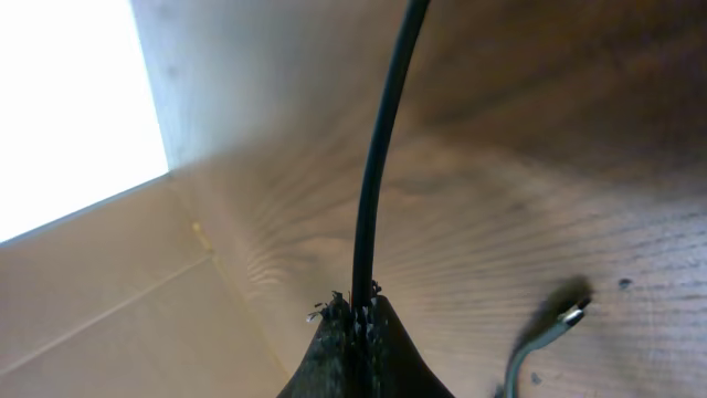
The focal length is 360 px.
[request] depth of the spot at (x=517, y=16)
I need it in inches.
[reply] 3.3 inches.
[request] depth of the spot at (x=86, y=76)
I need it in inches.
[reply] 18.1 inches.
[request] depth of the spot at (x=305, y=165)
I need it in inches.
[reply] 8.5 inches.
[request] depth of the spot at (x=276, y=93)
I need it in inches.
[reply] 7.9 inches.
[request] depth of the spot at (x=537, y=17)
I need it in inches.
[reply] 3.2 inches.
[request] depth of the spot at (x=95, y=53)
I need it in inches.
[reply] 17.1 inches.
